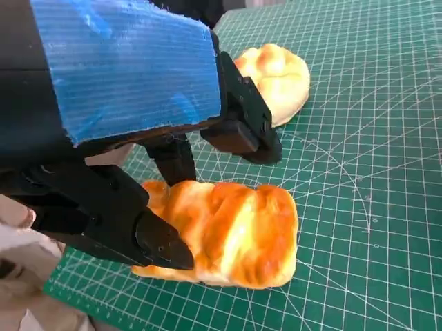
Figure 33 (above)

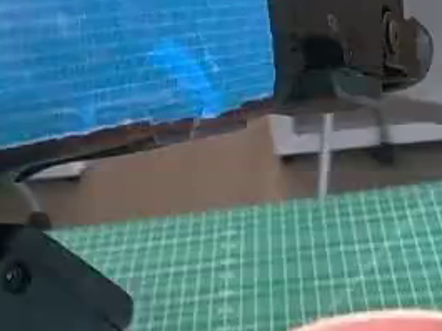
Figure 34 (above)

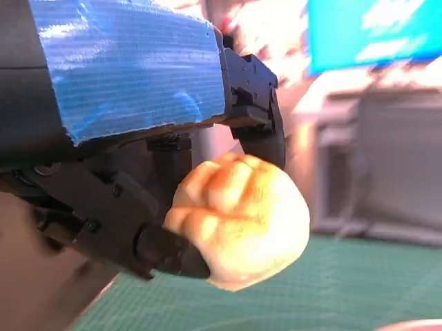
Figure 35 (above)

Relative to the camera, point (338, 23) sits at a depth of 97.9 centimeters.
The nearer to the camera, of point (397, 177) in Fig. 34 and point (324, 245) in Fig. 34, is point (324, 245) in Fig. 34.
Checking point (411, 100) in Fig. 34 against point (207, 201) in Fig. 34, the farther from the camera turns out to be point (207, 201) in Fig. 34.
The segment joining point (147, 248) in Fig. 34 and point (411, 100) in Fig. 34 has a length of 72.3 centimeters.
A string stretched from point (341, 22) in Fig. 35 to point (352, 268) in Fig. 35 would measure 95.6 centimeters.
